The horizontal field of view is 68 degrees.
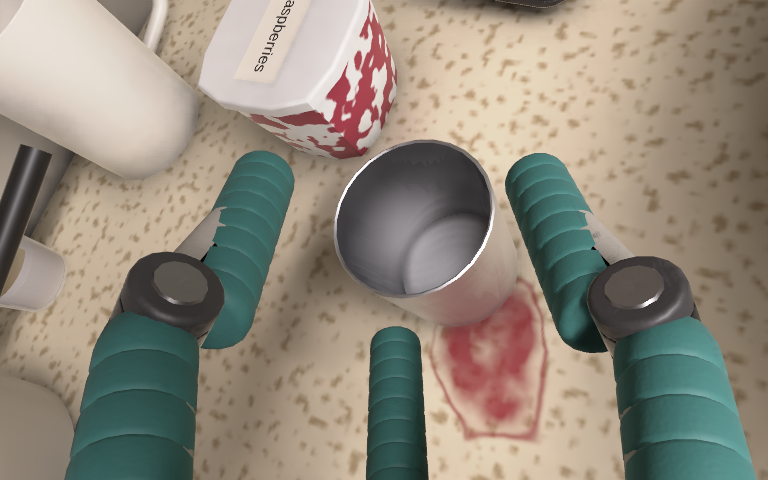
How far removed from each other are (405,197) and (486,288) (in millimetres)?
82

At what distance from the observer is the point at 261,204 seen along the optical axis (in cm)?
10.8

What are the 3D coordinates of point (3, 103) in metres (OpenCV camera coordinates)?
(-0.276, -0.099, 0.413)

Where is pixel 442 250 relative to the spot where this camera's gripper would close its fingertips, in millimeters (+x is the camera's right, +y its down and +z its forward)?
(36, 1, 252)

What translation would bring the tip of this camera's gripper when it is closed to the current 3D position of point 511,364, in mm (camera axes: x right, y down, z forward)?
(72, 68, 210)

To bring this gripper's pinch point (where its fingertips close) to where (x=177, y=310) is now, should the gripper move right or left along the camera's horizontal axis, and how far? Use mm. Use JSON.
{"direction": "left", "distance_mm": 32}

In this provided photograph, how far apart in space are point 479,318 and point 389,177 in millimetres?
102

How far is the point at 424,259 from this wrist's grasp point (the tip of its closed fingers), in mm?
256

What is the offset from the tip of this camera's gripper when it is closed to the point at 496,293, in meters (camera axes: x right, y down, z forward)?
(0.062, 0.025, 0.202)

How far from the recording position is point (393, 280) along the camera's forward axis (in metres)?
0.369

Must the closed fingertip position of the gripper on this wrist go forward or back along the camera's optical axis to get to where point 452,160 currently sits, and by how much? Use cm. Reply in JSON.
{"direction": "forward", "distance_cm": 18.9}

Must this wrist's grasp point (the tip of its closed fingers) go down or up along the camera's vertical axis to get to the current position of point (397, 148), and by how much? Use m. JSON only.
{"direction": "up", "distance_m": 0.057}

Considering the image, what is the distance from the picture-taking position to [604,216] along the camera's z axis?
350mm

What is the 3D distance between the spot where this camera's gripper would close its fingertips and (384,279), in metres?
0.225

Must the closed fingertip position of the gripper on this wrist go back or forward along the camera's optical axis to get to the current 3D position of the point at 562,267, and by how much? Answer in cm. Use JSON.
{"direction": "back", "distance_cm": 3.6}

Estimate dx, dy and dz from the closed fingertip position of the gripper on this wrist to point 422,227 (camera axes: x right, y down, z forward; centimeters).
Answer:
(2.3, -1.5, 26.3)

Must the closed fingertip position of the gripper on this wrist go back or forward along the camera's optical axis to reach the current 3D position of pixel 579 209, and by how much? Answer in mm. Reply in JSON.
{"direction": "back", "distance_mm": 24}

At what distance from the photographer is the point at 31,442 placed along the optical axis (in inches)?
16.01

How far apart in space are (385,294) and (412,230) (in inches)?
4.23

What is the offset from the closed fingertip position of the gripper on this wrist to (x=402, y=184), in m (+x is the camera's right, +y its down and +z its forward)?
(0.008, -0.040, 0.218)
